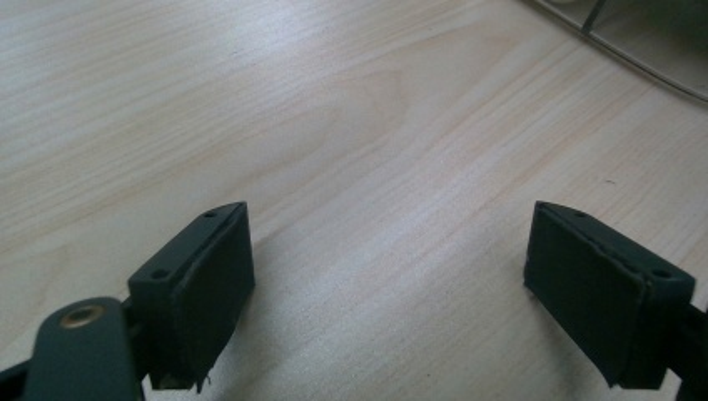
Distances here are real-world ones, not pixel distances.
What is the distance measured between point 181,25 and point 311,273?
0.125 meters

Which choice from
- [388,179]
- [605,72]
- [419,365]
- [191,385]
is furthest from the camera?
[605,72]

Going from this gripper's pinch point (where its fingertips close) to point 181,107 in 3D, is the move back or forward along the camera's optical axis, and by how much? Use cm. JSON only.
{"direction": "forward", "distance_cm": 1.9}

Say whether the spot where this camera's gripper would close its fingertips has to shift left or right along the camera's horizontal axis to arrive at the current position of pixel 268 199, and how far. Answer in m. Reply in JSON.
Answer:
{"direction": "left", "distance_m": 0.037}

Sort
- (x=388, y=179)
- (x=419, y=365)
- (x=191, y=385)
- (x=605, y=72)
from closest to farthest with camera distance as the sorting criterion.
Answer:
(x=191, y=385) → (x=419, y=365) → (x=388, y=179) → (x=605, y=72)

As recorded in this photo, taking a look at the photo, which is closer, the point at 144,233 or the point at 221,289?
the point at 221,289

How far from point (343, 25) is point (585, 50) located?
101 millimetres

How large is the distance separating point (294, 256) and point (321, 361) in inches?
1.17

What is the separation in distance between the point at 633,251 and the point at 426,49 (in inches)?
4.40

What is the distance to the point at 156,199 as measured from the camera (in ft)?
0.375

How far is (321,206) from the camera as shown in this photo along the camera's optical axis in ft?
0.372

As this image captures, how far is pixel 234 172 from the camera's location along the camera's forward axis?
119 millimetres

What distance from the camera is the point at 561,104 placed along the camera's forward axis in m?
0.134

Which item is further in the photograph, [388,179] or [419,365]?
[388,179]

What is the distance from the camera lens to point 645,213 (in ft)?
0.370

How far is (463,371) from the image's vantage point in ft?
0.299

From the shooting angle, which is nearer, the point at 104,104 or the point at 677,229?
the point at 677,229

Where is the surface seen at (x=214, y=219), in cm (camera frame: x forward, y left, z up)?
(8.0, 3.1, -0.4)

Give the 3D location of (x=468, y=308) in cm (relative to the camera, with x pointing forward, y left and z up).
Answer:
(9.9, -3.1, -2.9)

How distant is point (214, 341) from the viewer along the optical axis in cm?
7.2

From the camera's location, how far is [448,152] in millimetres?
123

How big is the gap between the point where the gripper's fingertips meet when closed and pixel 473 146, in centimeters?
4.3

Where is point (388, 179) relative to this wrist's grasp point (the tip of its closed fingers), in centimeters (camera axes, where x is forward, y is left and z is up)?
(0.5, -0.1, 1.4)

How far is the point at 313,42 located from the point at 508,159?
91 millimetres

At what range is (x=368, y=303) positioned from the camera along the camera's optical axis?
0.326 ft

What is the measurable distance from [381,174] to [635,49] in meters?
0.121

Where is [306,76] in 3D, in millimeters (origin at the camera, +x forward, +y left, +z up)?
(141, 19, 49)
